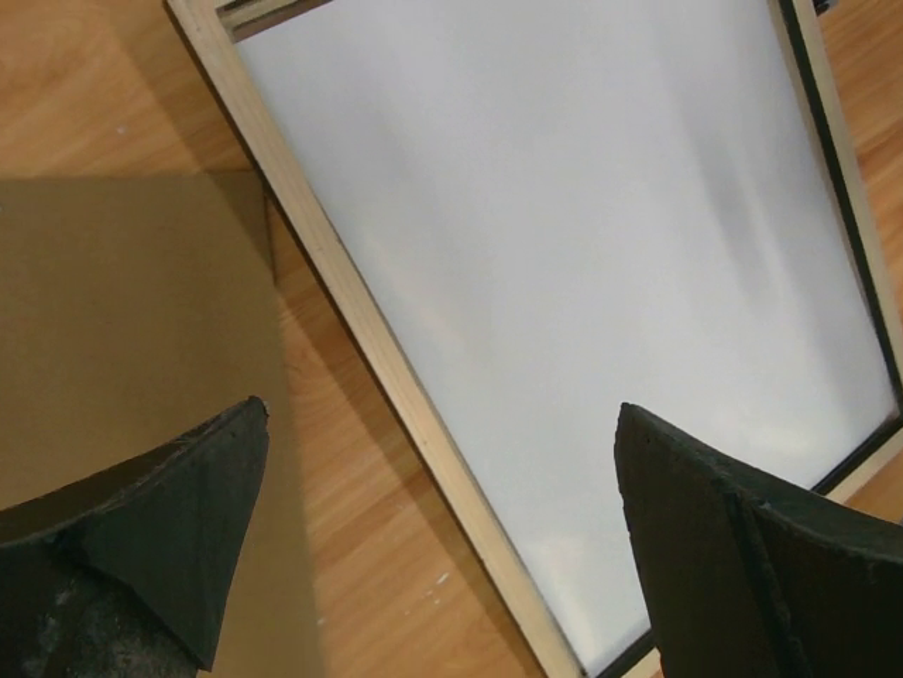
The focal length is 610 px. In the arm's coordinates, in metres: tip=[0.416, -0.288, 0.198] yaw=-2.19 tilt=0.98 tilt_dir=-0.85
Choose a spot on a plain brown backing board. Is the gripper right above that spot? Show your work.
Plain brown backing board: pixel (57, 317)
Spot straight below the gripper: (326, 393)
Error right in the picture ≈ -0.127 m
Error up in the picture ≈ 0.035 m
Picture right, in the arm's axes = (cos(yaw), sin(yaw)) = (cos(-2.19), sin(-2.19)) = (-0.580, -0.814)
Picture up, in the arm's axes = (-sin(yaw), cos(yaw)) = (0.814, -0.580)
Move = error right × picture right + error up × picture up = -0.127 × (-0.580, -0.814) + 0.035 × (0.814, -0.580) = (0.102, 0.083) m
Target = tip + move = (0.416, -0.288) + (0.102, 0.083) = (0.518, -0.205) m
Distance to move = √(0.102² + 0.083²) = 0.132 m
Lined up (within 0.02 m)? 0.132 ≥ 0.02, so no
